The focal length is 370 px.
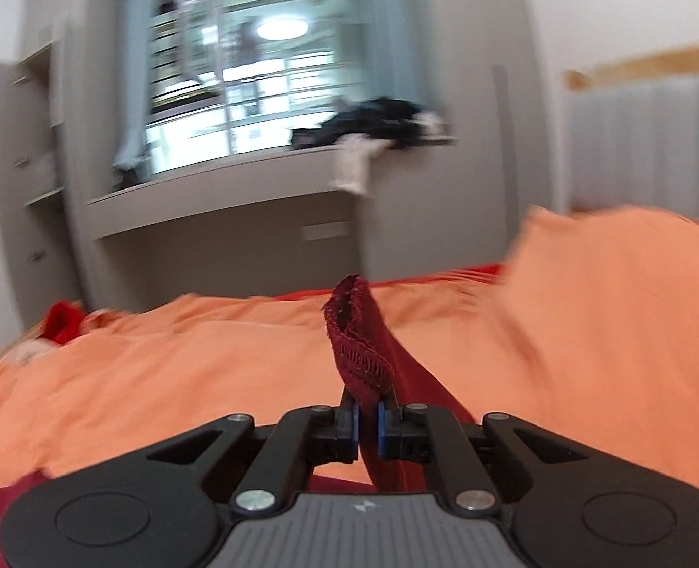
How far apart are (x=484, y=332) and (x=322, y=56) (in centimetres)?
255.7

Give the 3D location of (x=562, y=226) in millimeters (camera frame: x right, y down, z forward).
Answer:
(403, -113, 620)

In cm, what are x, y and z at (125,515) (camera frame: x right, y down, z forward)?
(-3.8, 3.8, 4.5)

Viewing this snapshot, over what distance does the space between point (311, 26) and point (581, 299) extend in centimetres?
261.9

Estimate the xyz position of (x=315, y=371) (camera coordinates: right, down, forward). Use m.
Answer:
(-0.046, 0.117, 0.490)

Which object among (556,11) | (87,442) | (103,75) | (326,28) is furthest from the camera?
(326,28)

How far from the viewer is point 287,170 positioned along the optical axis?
159.7 cm

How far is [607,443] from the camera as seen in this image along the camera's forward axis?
232mm

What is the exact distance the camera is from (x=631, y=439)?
0.218m

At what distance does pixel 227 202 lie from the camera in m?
1.619

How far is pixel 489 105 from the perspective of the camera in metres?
1.534

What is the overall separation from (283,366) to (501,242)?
1.521 m

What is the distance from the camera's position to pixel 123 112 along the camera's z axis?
5.907ft

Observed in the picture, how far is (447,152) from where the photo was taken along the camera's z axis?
159.8 cm

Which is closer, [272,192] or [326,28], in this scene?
[272,192]

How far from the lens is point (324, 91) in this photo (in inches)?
96.54

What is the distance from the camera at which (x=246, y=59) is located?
90.43 inches

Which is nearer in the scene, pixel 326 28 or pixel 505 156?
pixel 505 156

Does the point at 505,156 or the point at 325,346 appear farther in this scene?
the point at 505,156

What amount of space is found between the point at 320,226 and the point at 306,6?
5.337 ft

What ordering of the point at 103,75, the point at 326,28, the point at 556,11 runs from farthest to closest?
1. the point at 326,28
2. the point at 103,75
3. the point at 556,11

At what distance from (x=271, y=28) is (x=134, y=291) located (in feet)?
6.544

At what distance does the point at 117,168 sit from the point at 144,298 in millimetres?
791
